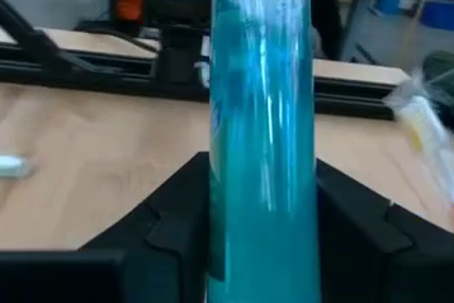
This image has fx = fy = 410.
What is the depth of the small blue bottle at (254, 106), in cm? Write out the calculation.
Physical size ≈ 2.1 cm
Opposite edges: (211, 108), (314, 104)
Apparent size = √((314 − 211)² + (108 − 104)²) = 103 px
Distance from the camera = focal length × physical size ÷ apparent size = 410 × 2.1 ÷ 103 = 8.4 cm
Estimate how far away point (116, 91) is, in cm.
49.4
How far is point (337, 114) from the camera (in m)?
0.522
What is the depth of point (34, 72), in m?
0.480
